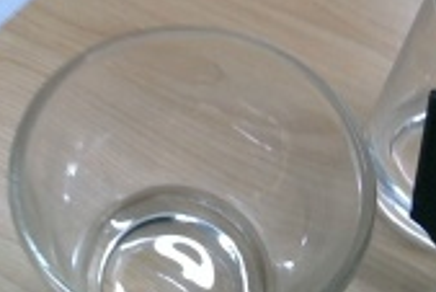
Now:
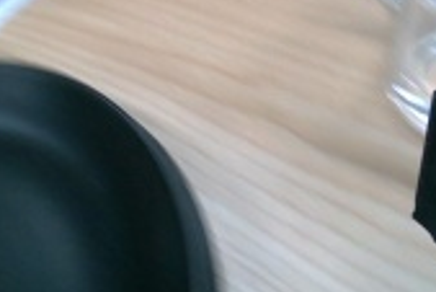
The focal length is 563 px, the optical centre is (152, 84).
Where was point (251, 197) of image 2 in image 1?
out of view
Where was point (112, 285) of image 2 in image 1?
out of view
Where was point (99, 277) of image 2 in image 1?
out of view
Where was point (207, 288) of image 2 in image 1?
out of view
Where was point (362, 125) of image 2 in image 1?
out of view
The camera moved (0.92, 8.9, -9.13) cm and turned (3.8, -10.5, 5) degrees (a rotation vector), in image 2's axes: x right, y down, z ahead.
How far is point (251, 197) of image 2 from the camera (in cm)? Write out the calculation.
In image 1: out of view, so can't triangulate
Depth by eye: about 21.2 cm
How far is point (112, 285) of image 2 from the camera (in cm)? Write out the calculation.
In image 1: out of view, so can't triangulate
Depth by eye: about 18.6 cm
